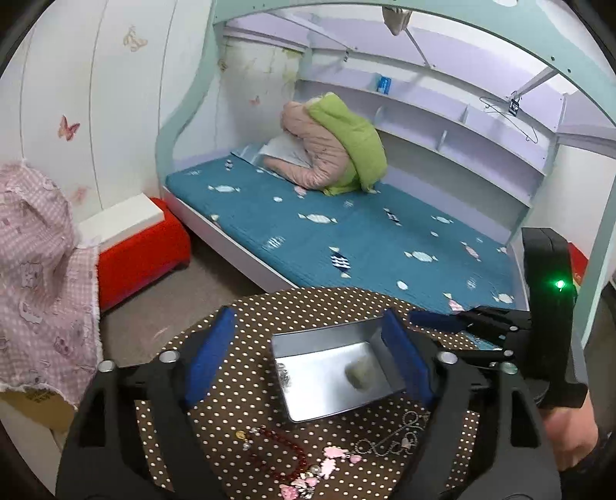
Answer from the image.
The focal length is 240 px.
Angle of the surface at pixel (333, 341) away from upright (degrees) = 0
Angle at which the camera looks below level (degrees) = 38
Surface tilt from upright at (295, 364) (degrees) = 85
